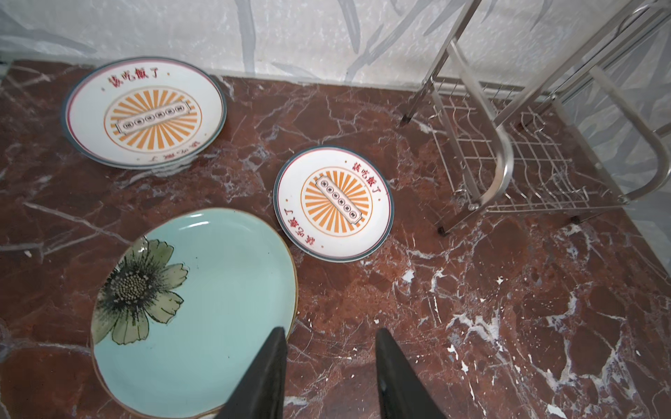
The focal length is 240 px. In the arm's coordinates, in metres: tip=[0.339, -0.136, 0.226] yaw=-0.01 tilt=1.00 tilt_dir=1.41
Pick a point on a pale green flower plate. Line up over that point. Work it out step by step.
Pale green flower plate: at (196, 294)
Going straight down, the gripper lands at: (293, 347)
Gap right in the picture ≈ -0.113 m
Gap up in the picture ≈ 0.049 m
Picture right, in the arm's axes = (cos(yaw), sin(yaw)) = (cos(-0.01), sin(-0.01)) = (1.000, -0.010)
Picture up, in the arm's axes = (-sin(yaw), cos(yaw)) = (0.010, 1.000)
Move = gap right · picture right + gap up · picture up = -0.113 · (1.000, -0.010) + 0.049 · (0.010, 1.000) = (-0.113, 0.050) m
New position = tip + move = (0.339, -0.136) + (-0.113, 0.050) = (0.226, -0.086) m
Length of the move = √((-0.113)² + 0.050²) = 0.124 m
Lined up before moving (within 0.02 m)? 0.124 ≥ 0.02, so no
